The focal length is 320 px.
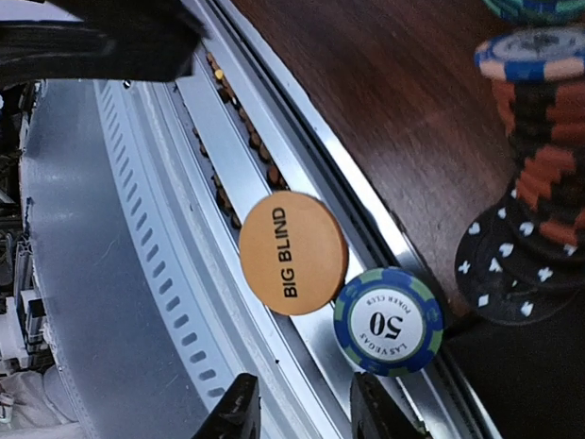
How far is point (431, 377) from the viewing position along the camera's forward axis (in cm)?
9.4

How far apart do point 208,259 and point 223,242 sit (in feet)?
0.040

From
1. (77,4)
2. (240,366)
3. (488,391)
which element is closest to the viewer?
(77,4)

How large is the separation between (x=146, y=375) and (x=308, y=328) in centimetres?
14.9

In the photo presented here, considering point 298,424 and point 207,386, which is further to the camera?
point 207,386

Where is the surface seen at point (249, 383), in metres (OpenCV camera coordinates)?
(-0.013, 0.049, 0.086)

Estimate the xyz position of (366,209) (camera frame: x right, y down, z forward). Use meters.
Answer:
(0.025, -0.004, 0.108)

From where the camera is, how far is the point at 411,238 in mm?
99

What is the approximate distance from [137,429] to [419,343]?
26.6 centimetres

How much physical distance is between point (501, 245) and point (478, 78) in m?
0.054

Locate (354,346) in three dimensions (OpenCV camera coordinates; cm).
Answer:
(2.2, 4.5, 10.6)

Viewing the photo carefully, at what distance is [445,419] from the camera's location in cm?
9.0

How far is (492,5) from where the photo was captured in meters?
0.073

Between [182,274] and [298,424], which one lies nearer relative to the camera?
[298,424]

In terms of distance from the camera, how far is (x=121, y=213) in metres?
0.200

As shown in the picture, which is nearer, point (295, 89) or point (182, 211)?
point (295, 89)

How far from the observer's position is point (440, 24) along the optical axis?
8.7cm

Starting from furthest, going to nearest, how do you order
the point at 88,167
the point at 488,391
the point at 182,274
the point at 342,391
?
1. the point at 88,167
2. the point at 182,274
3. the point at 342,391
4. the point at 488,391

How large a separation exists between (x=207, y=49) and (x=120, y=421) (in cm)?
33.3

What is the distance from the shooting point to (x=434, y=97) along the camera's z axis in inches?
3.61

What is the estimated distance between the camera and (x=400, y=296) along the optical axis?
0.319ft

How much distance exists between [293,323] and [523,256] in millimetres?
91

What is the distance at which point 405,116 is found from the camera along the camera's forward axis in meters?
0.098
